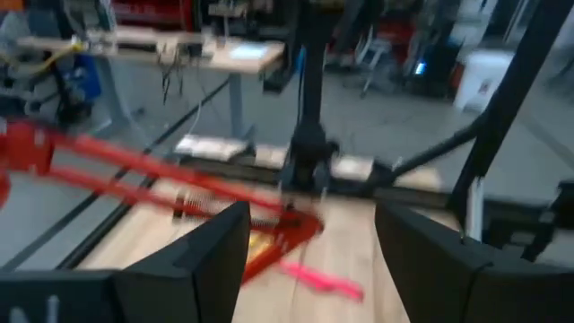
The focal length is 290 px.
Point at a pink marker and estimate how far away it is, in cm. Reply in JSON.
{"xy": [321, 282], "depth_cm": 50.4}
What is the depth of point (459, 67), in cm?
344.5
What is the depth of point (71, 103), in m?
2.70
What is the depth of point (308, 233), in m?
0.30
